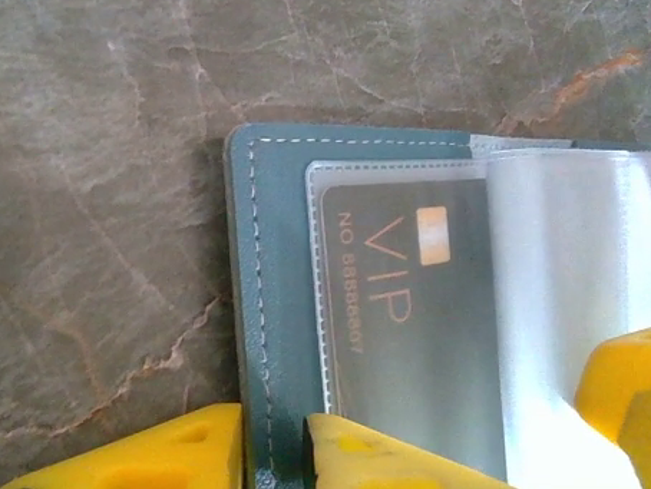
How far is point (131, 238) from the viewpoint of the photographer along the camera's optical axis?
0.084 metres

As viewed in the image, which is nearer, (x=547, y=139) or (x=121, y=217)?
(x=121, y=217)

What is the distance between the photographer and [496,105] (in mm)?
142

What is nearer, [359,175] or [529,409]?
[359,175]

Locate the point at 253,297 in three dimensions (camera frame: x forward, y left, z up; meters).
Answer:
(0.091, 0.012, -0.009)

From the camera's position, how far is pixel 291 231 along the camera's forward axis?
9.6cm

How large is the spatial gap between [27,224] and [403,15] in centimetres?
8.8

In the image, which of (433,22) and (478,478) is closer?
(478,478)

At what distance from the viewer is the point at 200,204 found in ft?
0.301

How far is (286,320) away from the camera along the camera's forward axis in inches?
3.71

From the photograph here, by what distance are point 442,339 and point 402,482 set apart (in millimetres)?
47

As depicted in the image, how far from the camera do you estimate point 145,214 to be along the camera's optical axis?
8.6 cm

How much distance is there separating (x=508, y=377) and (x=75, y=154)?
0.099m

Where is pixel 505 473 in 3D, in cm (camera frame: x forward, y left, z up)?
(12.5, -3.8, -4.9)

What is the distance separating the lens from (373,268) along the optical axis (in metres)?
0.106

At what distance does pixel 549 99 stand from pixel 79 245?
0.128 metres

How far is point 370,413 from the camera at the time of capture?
104mm

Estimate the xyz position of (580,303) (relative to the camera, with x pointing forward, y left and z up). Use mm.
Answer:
(139, -60, -14)

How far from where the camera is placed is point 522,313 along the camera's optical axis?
0.424ft

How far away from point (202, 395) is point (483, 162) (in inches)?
3.03

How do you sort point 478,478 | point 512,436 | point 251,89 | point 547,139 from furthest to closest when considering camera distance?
point 547,139 > point 512,436 > point 251,89 > point 478,478

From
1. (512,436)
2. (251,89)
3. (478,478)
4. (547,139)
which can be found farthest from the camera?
(547,139)

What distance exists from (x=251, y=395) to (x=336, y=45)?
2.68 inches
